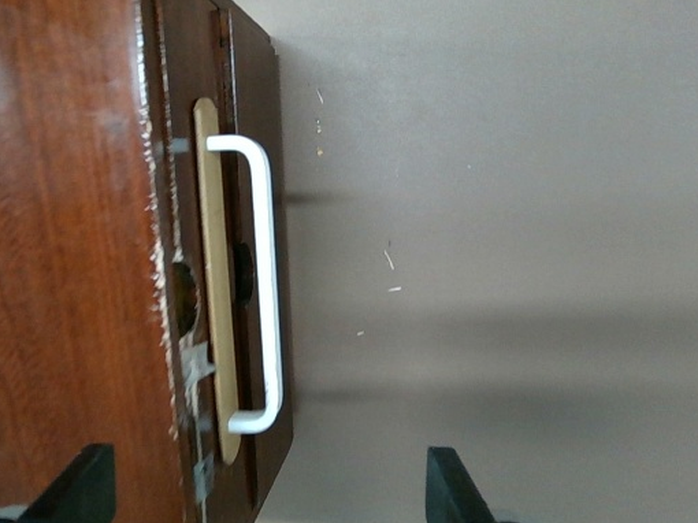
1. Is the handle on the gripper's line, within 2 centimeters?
No.
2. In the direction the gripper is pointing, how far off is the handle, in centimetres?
Moving straight along its axis, the tool tip reaches the level of the handle after 12.7 centimeters.
